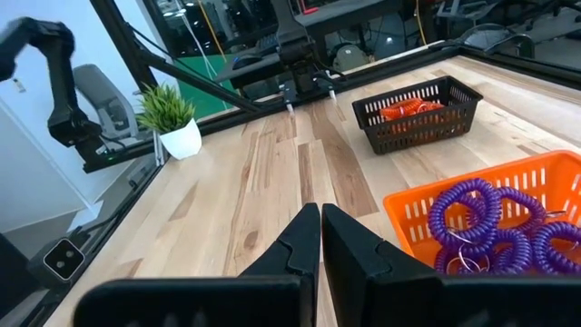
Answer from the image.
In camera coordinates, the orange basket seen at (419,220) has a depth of 10 inches.
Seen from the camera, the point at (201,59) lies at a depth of 142 inches.
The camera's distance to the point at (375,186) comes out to 15 inches.
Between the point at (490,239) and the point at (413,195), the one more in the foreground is the point at (490,239).
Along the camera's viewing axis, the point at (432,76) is 25 inches out.
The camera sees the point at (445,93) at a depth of 18 inches.
